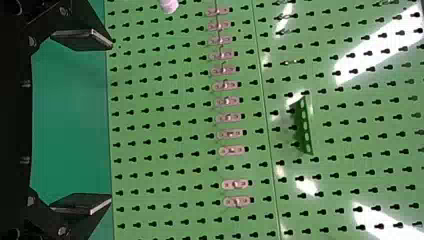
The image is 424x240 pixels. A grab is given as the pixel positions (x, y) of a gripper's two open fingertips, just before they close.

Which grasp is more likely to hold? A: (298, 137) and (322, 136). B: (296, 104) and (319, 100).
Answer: A

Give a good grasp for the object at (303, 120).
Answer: [[297, 126], [319, 125]]

